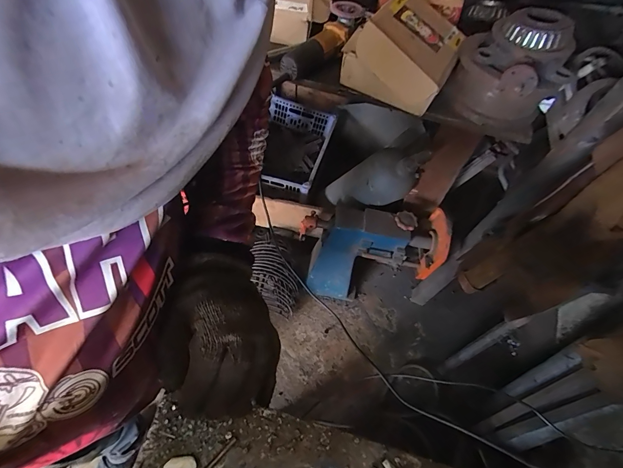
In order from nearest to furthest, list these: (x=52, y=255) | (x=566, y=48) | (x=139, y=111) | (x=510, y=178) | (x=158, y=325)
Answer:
(x=139, y=111)
(x=52, y=255)
(x=158, y=325)
(x=566, y=48)
(x=510, y=178)

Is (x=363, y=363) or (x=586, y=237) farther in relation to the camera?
(x=363, y=363)

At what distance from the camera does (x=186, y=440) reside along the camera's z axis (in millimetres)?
274

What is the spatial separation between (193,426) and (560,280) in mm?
774

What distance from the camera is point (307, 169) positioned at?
55.96 inches

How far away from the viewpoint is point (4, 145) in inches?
5.37

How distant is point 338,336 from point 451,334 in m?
0.446

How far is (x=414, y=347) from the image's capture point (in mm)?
1245

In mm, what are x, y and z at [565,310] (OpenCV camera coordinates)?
(840, 257, 1120)

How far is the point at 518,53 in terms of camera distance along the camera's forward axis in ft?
2.152

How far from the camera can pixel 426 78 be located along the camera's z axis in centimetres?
68.1

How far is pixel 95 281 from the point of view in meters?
0.209

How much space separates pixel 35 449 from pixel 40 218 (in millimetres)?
203

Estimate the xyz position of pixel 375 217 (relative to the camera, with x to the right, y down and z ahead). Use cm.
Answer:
(19.1, -4.9, 99.5)

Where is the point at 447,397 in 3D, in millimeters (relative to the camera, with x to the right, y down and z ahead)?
(476, 578, 1163)

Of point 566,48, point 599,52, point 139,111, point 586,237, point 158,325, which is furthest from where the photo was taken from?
point 599,52

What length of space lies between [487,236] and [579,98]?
329 mm

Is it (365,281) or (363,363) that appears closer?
(363,363)

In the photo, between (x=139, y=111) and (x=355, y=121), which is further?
(x=355, y=121)

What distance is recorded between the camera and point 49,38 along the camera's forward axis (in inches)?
5.17

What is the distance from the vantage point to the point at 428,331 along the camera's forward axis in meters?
1.296

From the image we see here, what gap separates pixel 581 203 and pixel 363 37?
49.1cm

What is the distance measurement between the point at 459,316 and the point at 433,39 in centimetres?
99.9
